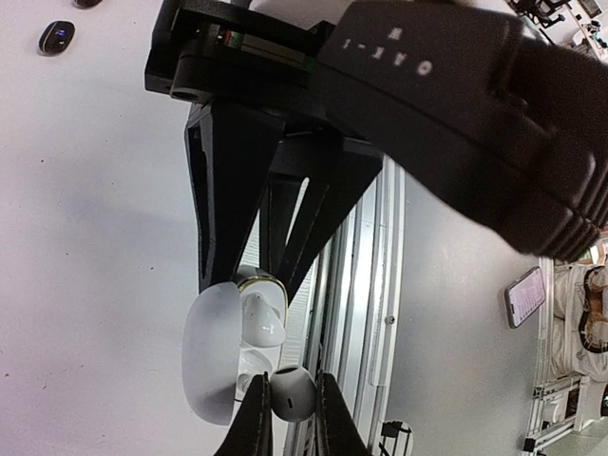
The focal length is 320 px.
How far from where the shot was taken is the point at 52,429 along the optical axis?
0.23 m

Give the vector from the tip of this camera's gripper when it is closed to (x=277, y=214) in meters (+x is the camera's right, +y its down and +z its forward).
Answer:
(-0.007, -0.056, 0.042)

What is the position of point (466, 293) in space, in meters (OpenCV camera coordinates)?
(0.274, 0.113, 0.459)

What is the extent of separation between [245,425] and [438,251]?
17.64 inches

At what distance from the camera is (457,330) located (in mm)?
436

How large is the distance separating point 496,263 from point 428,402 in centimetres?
27.6

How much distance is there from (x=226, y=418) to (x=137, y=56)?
428 mm

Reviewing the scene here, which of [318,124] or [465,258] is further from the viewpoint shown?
[465,258]

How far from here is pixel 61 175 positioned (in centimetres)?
29.2

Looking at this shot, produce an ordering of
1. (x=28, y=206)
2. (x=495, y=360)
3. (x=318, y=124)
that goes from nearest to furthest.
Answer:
(x=318, y=124) → (x=28, y=206) → (x=495, y=360)

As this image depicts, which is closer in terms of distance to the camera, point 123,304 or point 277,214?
point 277,214

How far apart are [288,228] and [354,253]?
0.28 meters

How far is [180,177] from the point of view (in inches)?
13.57

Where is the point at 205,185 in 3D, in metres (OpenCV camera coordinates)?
(-0.036, -0.015, 0.125)

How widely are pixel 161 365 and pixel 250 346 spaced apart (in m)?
0.25

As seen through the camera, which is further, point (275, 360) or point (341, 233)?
point (341, 233)

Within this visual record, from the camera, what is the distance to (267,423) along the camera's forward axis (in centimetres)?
6.8

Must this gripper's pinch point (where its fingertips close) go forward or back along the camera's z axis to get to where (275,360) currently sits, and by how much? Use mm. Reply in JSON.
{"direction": "forward", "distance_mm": 19}

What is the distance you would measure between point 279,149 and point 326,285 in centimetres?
27.1

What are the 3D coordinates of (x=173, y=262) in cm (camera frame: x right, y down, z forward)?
(-12.7, 4.2, 32.1)

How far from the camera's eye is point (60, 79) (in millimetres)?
309

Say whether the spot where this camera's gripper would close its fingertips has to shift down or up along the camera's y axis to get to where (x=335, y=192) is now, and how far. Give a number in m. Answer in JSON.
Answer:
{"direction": "up", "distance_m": 0.063}

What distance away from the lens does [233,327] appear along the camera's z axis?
9.1cm

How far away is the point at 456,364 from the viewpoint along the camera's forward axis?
0.42 meters

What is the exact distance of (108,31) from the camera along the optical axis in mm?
345

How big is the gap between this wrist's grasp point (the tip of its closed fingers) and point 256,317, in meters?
0.03

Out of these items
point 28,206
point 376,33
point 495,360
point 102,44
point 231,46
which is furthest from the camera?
point 495,360
